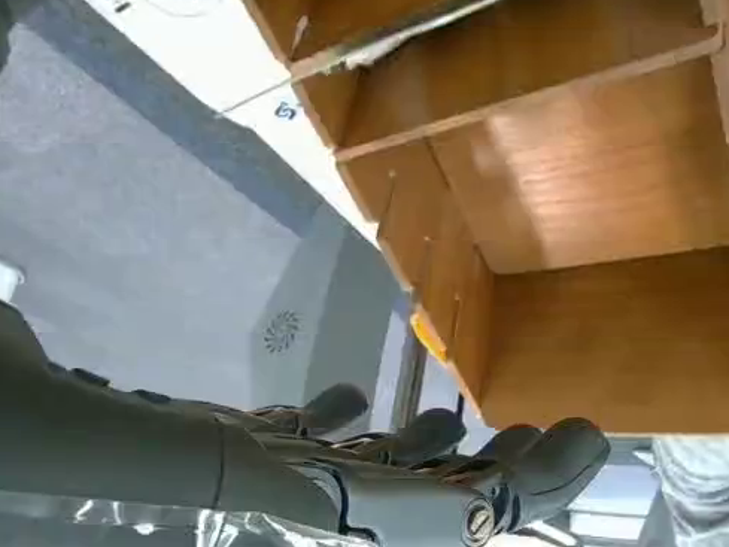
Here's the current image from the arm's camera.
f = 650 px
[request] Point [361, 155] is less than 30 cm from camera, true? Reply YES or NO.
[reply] YES
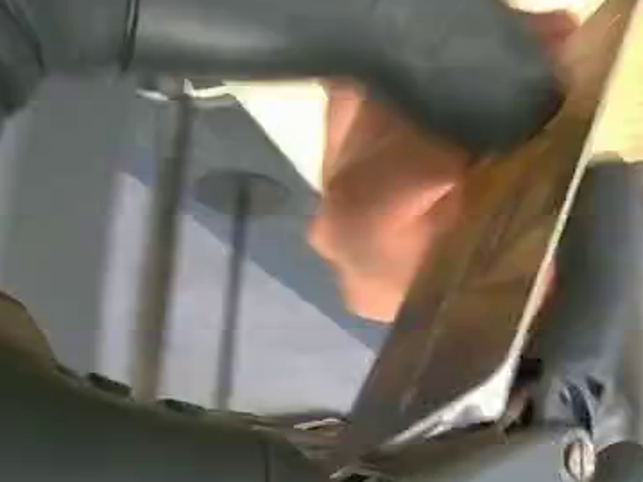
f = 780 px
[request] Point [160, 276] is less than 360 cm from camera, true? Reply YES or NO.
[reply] YES
